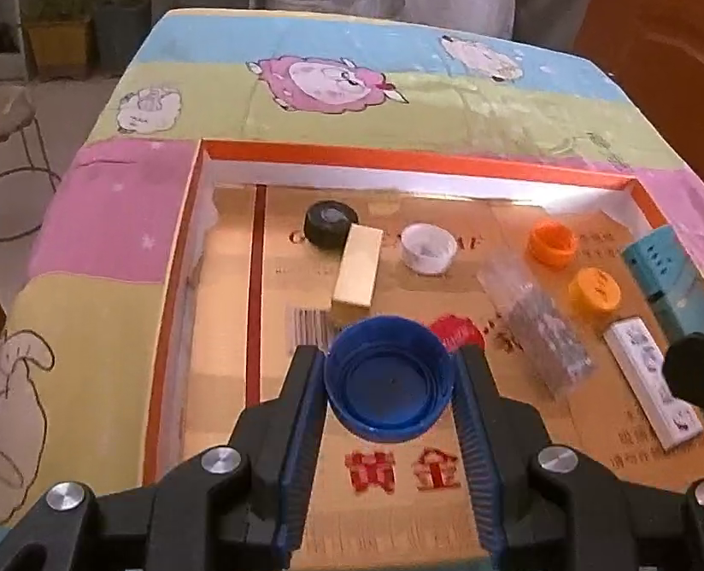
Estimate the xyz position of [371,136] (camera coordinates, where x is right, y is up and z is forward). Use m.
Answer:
(0.014, 0.109, 0.376)

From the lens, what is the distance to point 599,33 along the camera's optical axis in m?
0.902

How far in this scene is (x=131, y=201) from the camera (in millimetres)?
290

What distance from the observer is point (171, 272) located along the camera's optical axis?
0.726ft

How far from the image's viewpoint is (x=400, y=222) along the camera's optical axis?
309mm

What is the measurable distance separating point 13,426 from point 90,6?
71.37 inches

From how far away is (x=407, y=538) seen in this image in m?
0.190

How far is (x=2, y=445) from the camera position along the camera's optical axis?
17.9cm

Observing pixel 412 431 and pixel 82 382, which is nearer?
pixel 412 431

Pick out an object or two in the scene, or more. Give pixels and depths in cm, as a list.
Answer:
- blue bottle cap [387, 387]: 12.8 cm

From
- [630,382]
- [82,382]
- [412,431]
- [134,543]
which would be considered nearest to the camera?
[134,543]

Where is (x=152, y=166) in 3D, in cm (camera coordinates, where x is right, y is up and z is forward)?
(-12.9, 7.3, 31.5)

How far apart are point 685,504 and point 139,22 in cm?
185.5

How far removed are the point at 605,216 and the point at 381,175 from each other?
165 millimetres

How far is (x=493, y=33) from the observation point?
1.309 metres

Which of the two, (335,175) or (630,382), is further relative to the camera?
(335,175)

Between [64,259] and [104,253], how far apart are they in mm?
23

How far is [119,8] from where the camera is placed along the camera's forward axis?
57.03 inches
